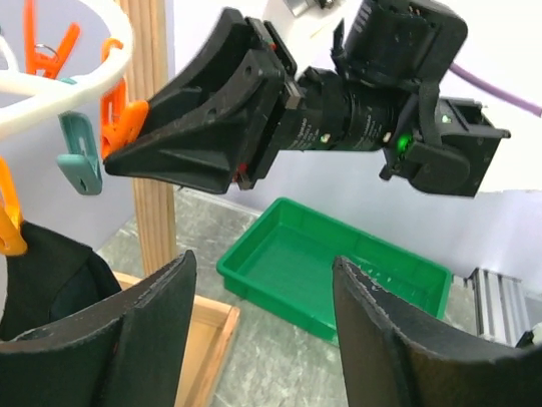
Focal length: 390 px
How far back from the lens is the point at 398,112? The camera is 29 cm from the point at 398,112.
In three-dimensional space, how far apart are the point at 224,248 and the point at 398,112? approx 55 cm
Work out how far the point at 117,400 is from the camera's viewpoint. Looks like 8 cm.
Which has the larger depth value, the point at 478,301 or the point at 186,88? I think the point at 478,301.
Can you tell how much farther the camera is from the point at 224,248 than from the point at 399,35? The gap is 54 cm.
How much distance separates the camera from the point at 155,304? Maybe 10 cm.
